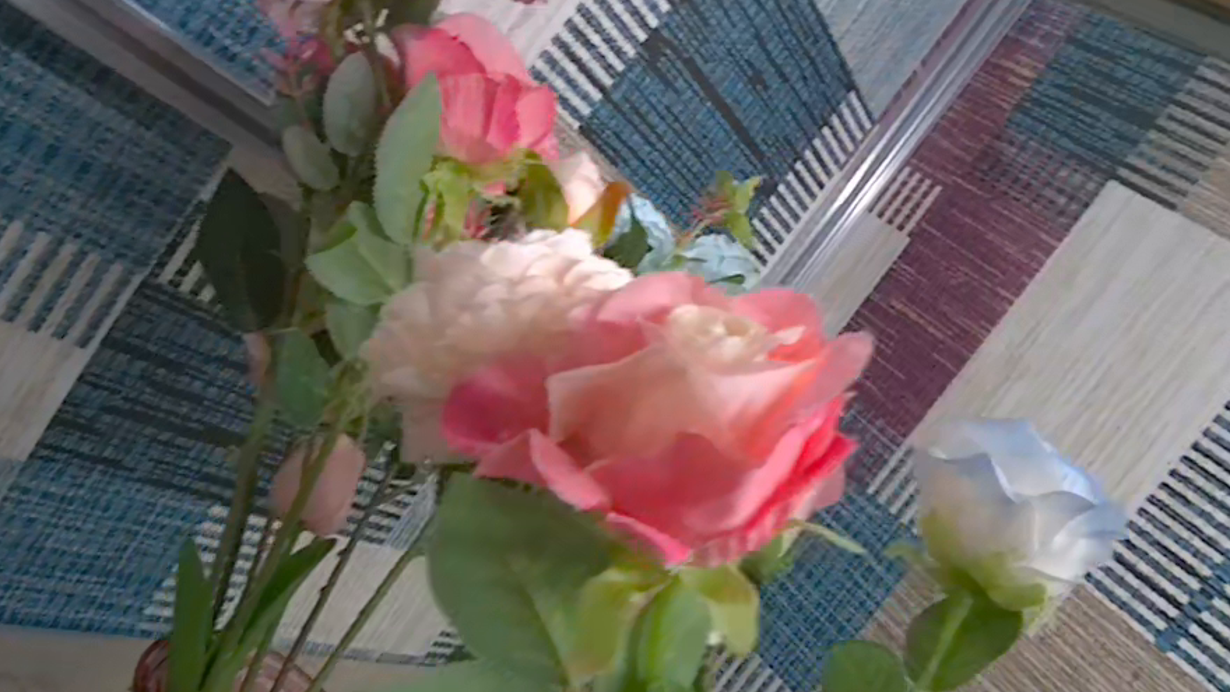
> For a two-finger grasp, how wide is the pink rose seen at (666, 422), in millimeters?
54 millimeters.
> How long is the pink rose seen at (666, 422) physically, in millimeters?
85 millimeters.
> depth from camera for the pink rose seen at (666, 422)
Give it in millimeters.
169 millimeters.
